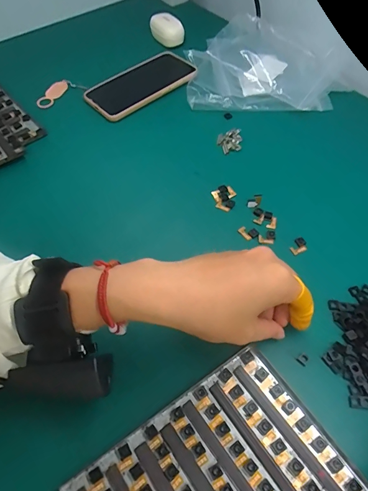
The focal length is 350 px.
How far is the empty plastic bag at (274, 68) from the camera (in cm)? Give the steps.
Edges: (186, 57), (341, 57)
True span across the line of sight ≈ 22.3 cm
Apparent span = 341 - 186 = 155 px
Depth = focal length · true span / apparent span = 350 · 22.3 / 155 = 50.4 cm
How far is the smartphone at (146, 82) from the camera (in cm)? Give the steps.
Edges: (95, 109), (186, 60)
True span across the line of sight ≈ 14.9 cm
Apparent span = √((186 - 95)² + (109 - 60)²) = 103 px
Depth = focal length · true span / apparent span = 350 · 14.9 / 103 = 50.6 cm
